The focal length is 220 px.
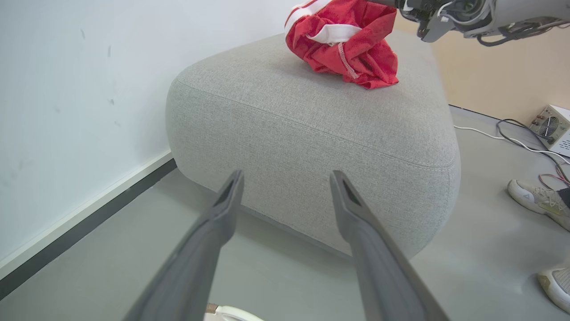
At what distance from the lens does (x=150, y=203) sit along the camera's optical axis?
21.60 inches

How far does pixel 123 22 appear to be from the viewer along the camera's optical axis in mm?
390

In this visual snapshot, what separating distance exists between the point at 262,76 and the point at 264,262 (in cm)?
38.9

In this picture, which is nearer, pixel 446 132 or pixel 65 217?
pixel 446 132

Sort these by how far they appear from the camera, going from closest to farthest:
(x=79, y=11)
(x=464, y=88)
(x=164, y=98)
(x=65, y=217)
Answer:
1. (x=79, y=11)
2. (x=65, y=217)
3. (x=164, y=98)
4. (x=464, y=88)

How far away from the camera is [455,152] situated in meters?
0.319

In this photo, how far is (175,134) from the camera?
41.7cm

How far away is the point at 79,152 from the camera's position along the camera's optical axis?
401 millimetres

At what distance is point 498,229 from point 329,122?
68.1 cm

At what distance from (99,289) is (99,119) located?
0.334 metres

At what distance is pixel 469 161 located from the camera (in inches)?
33.96

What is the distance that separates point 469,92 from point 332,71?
126.2cm

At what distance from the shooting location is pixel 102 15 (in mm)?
355

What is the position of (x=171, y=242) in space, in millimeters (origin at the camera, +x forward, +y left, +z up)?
(485, 264, -165)

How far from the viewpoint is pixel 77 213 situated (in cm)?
42.4

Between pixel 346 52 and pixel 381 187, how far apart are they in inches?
8.19

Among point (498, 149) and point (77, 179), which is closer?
point (77, 179)

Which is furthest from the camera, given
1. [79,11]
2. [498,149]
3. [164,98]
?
[498,149]

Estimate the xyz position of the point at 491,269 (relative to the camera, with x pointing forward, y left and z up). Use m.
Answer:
(0.515, -0.516, -0.249)

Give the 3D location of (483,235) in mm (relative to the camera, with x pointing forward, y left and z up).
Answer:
(591, -562, -185)

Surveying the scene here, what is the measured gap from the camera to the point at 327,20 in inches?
12.52

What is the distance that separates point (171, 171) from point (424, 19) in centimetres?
66.3
